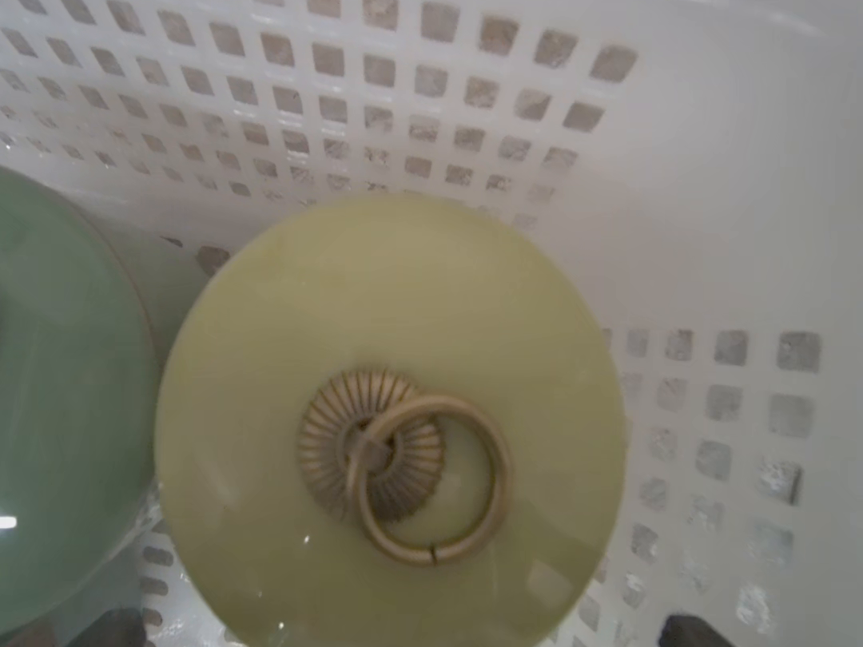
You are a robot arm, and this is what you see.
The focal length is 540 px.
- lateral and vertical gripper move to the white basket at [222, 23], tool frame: left 37mm and up 90mm
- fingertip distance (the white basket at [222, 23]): 114mm
